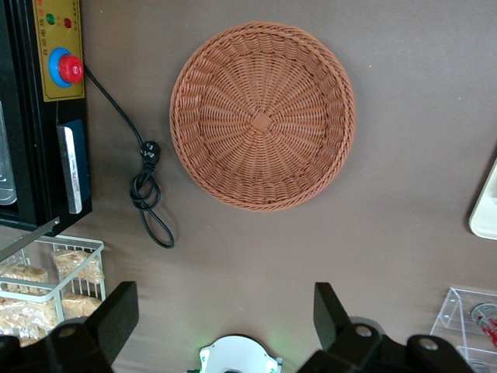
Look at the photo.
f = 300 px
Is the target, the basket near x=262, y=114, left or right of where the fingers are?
Going by the photo, right.
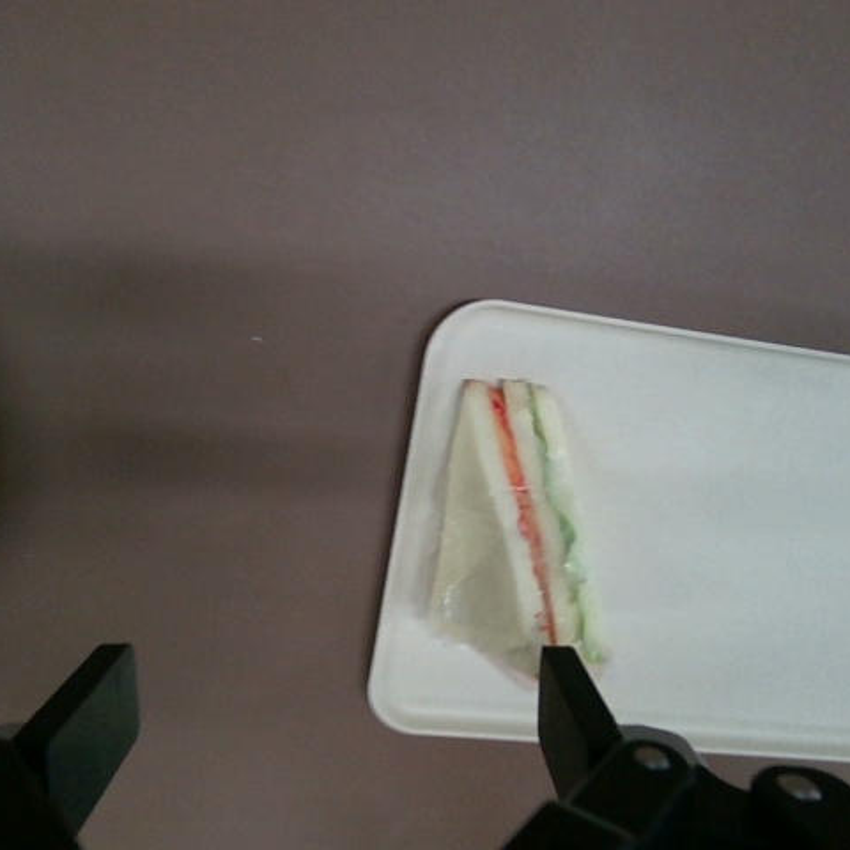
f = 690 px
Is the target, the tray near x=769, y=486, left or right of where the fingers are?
Going by the photo, right.
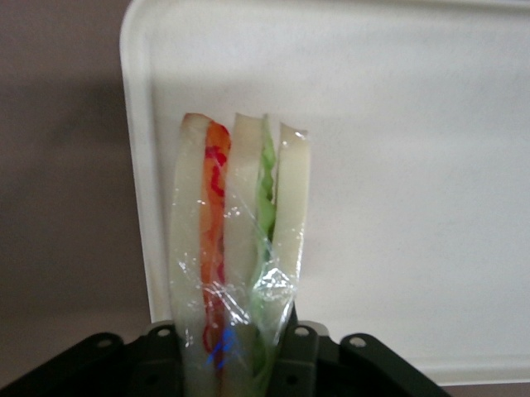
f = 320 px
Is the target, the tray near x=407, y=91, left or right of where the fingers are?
Going by the photo, right.
